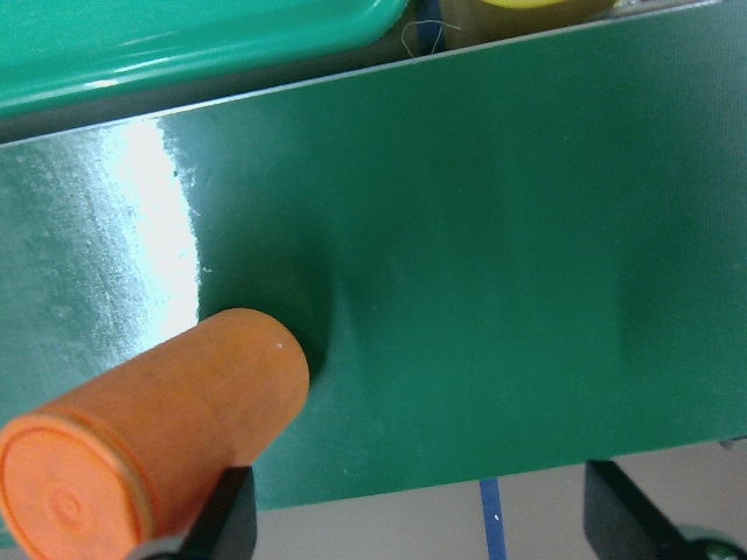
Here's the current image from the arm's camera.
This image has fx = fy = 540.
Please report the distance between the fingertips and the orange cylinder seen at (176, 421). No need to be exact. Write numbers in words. Seven centimetres.
